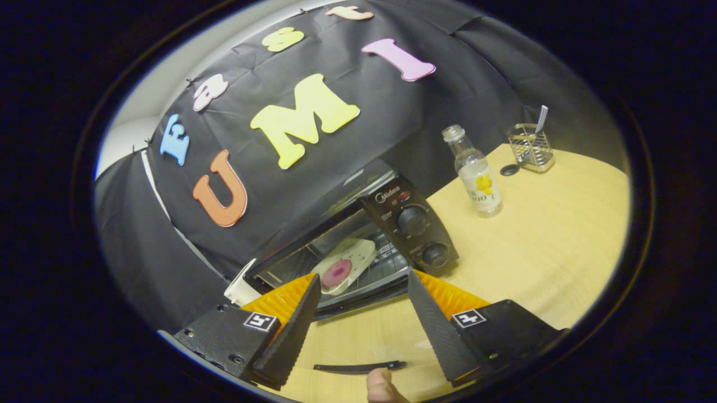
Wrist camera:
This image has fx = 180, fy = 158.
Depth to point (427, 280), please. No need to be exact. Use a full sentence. Seen from the camera, point (427, 280) lies at a depth of 0.12 m.
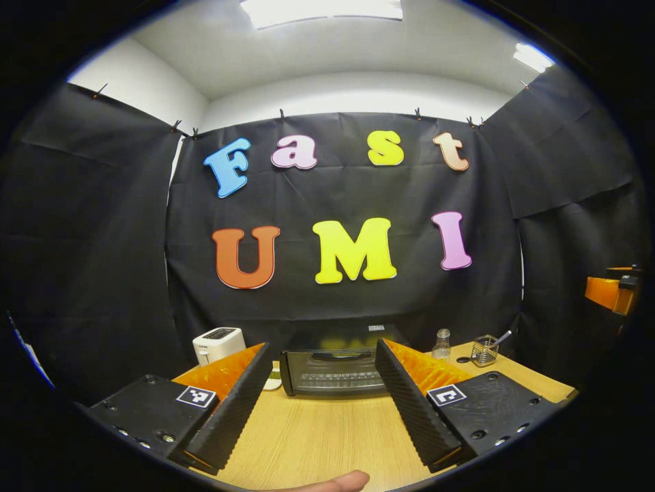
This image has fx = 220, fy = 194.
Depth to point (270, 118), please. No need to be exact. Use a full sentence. Seen from the camera, point (270, 118) lies at a depth of 1.05 m.
